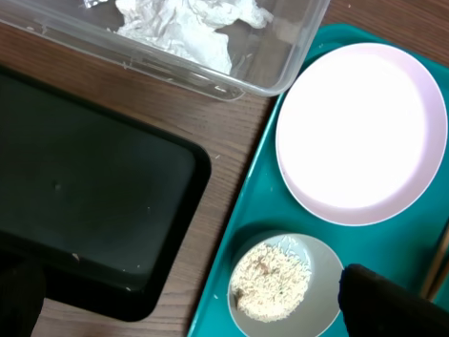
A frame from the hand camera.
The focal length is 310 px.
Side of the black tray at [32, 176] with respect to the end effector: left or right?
Should be left.
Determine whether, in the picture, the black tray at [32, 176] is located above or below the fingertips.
The black tray at [32, 176] appears above the fingertips in the picture.
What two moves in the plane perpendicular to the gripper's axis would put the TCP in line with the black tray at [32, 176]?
Shift 16.1 cm to the left and 7.3 cm down.
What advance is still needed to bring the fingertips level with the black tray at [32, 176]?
Roughly 20.1 cm.
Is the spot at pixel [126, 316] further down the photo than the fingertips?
Yes.
